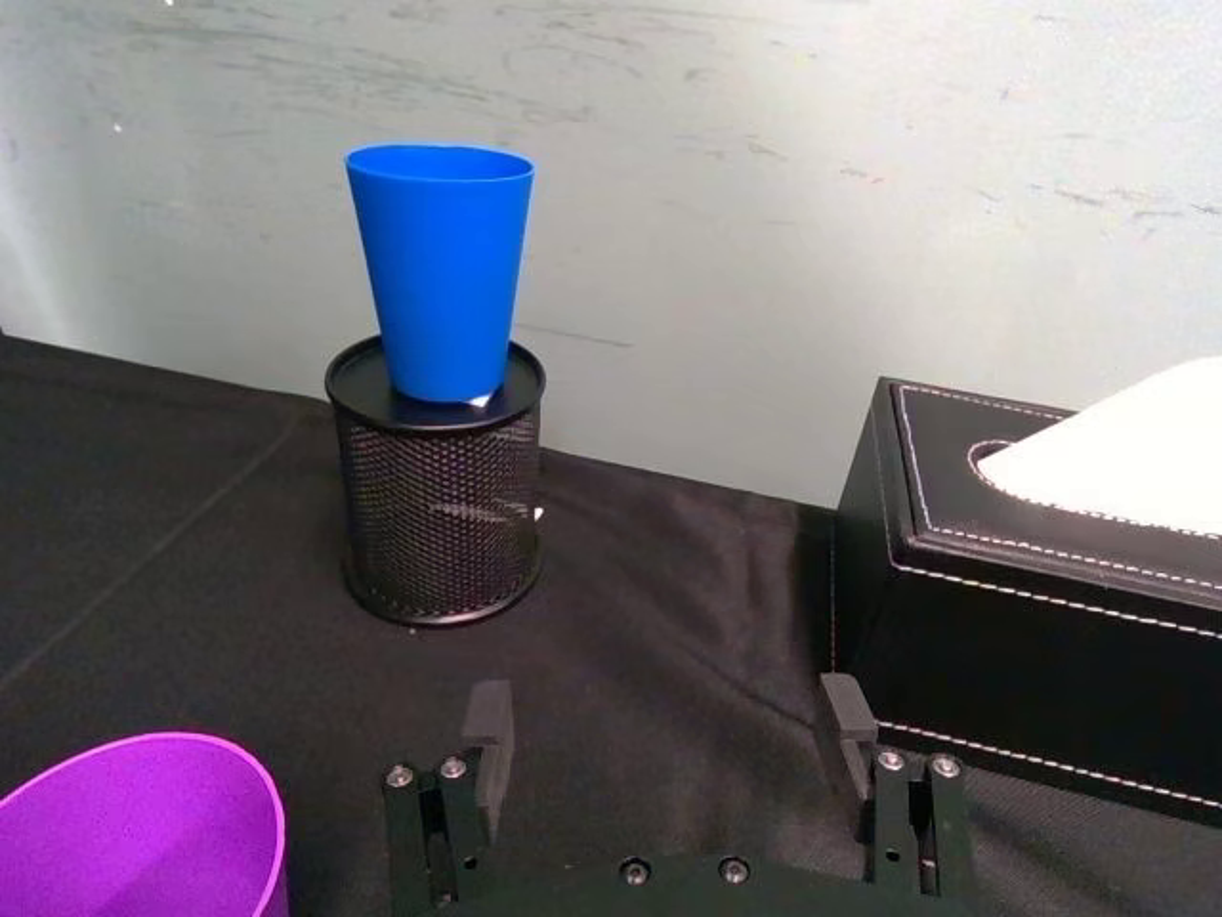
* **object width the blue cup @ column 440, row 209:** 5.0 centimeters
